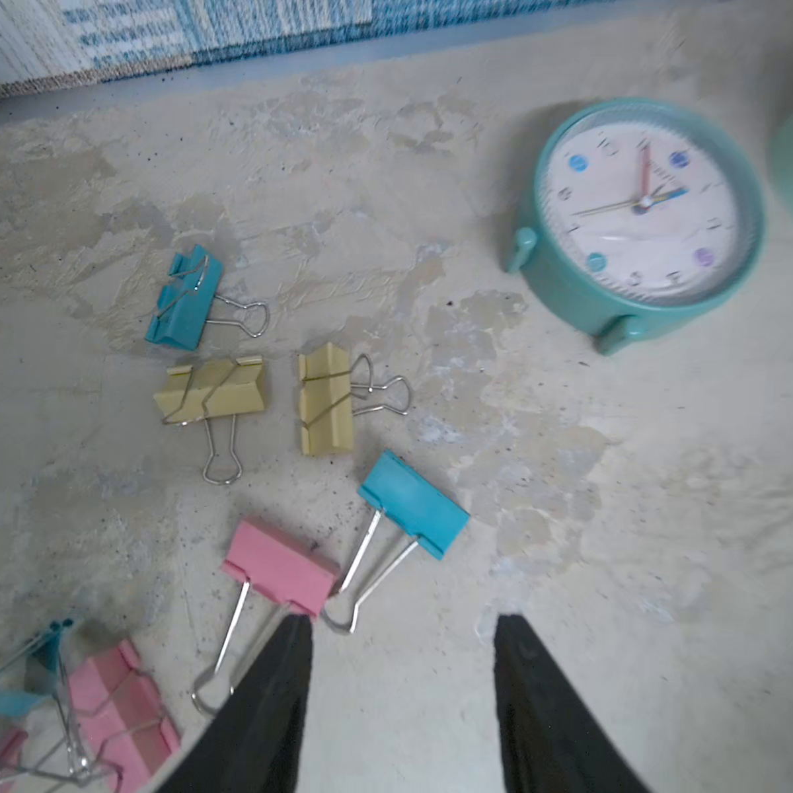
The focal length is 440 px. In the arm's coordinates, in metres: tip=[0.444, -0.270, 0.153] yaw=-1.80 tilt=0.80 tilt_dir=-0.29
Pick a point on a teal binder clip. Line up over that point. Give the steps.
Teal binder clip: pixel (402, 497)
Going straight down, the gripper lands at: (388, 586)
Gap right in the image ≈ 0.005 m
Gap up in the image ≈ 0.038 m
Image right, in the arm's axes = (cos(yaw), sin(yaw)) = (cos(-1.80), sin(-1.80)) = (-0.227, -0.974)
Image up, in the arm's axes = (-sin(yaw), cos(yaw)) = (0.974, -0.227)
Move = gap right · image right + gap up · image up = 0.005 · (-0.227, -0.974) + 0.038 · (0.974, -0.227) = (0.036, -0.013) m
New position = tip + move = (0.444, -0.270) + (0.036, -0.013) = (0.480, -0.283) m
Length of the move = √(0.036² + (-0.013)²) = 0.038 m
Lined up to begin with (within 0.02 m)? 0.038 ≥ 0.02, so no
